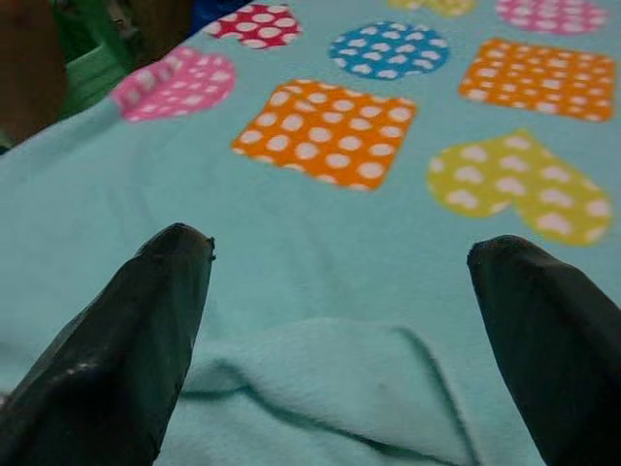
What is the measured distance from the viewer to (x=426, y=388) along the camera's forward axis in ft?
0.643

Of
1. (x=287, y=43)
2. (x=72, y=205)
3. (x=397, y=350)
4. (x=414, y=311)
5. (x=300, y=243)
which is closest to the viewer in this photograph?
(x=397, y=350)

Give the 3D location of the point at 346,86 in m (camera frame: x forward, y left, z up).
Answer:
(0.408, -0.039, 0.148)

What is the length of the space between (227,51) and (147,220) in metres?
0.268

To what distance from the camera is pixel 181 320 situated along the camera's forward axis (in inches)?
3.15

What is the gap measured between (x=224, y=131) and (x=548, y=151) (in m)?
0.279

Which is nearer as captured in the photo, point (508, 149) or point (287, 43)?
point (508, 149)

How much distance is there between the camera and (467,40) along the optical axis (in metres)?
0.471

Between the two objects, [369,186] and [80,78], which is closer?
[369,186]

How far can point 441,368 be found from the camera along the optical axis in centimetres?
20.4

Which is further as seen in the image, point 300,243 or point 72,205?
point 72,205

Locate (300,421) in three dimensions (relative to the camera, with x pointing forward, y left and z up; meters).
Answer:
(0.190, 0.004, -0.091)

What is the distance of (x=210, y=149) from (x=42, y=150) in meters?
0.144

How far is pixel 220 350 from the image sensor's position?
203 mm

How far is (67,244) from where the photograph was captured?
275 millimetres

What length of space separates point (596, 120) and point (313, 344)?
337 mm

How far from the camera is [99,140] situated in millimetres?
357

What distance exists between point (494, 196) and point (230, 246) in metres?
0.197

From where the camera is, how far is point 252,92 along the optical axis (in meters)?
0.404

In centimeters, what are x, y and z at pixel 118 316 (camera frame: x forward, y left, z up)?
(6.2, 2.9, -1.3)

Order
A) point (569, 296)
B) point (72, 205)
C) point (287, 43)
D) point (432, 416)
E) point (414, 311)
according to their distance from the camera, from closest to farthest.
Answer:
point (569, 296) < point (432, 416) < point (414, 311) < point (72, 205) < point (287, 43)

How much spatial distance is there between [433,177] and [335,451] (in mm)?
212

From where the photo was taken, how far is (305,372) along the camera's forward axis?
198 millimetres
